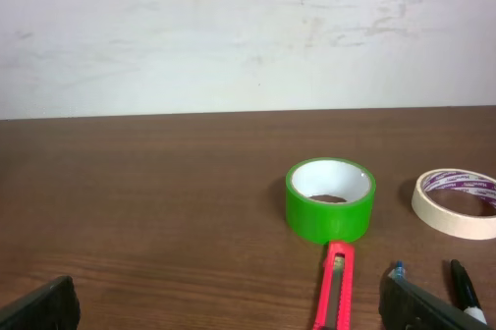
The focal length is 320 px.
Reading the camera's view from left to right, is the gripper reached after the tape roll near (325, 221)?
no
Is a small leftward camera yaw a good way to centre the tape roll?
no
